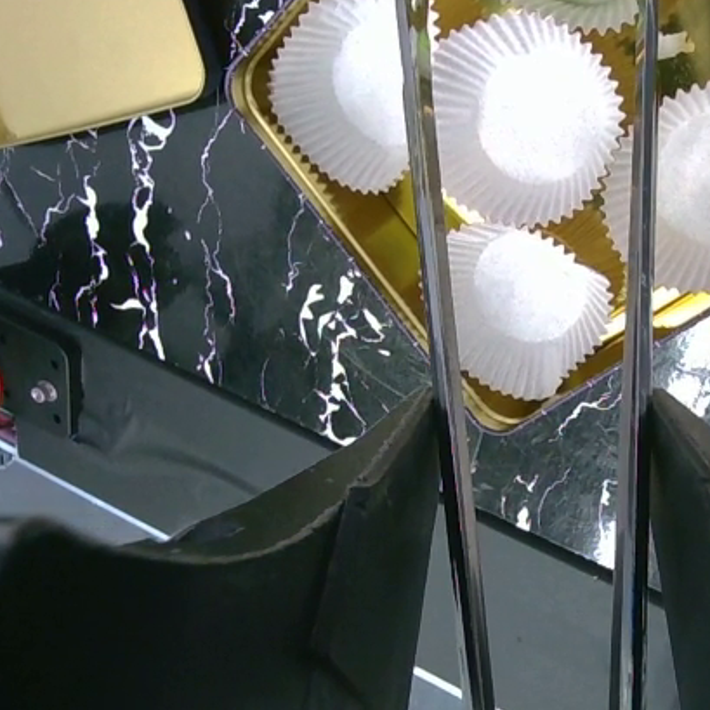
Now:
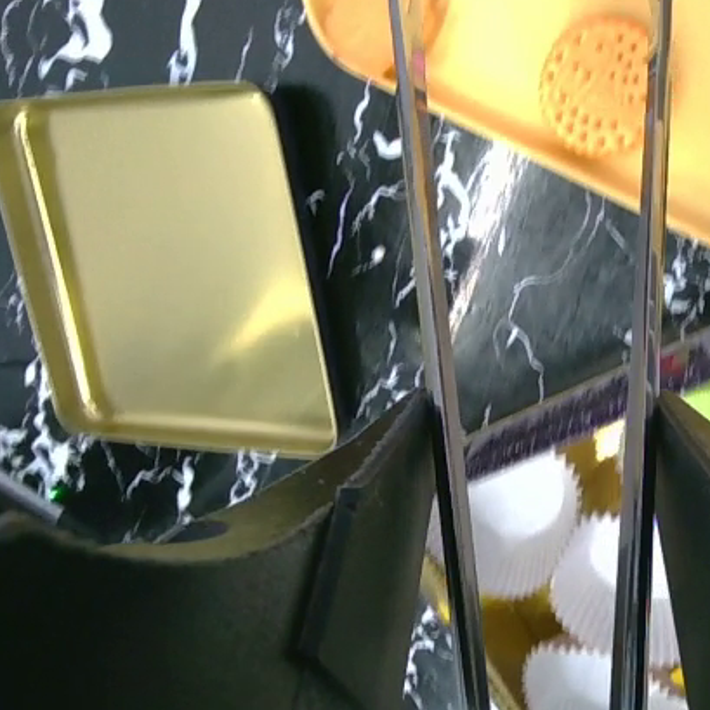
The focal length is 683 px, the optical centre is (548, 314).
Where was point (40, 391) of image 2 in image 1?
out of view
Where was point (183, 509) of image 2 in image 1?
[94, 239]
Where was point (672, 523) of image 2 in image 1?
on the gripper
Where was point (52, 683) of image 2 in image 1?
on the gripper
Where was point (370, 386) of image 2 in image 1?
[237, 14]
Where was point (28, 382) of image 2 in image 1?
out of view
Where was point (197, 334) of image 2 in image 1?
[63, 9]
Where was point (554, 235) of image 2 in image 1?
out of view
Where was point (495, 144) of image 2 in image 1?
out of view
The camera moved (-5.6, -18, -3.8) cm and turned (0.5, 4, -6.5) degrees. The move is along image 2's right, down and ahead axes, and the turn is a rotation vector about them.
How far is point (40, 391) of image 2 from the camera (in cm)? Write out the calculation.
In image 1: out of view, so can't triangulate
Depth by eye ≈ 39.4 cm
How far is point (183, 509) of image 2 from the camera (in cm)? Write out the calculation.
In image 1: (94, 239)
Lens distortion: small
Without the rotation = (94, 239) rotated by (-0.5, -4, 6.5) degrees = (34, 185)
Parallax in y = 185 − 509 = -324 px
Pixels from centre = 185 − 314 = -129 px
Depth = (focal length × move down − pixels from centre × move ahead) ÷ parallax = (683 × (-18) − (-129) × (-3.8)) ÷ (-324) = (-12294 − 490.2) ÷ (-324) = -12784.2 ÷ (-324) = 39.5 cm
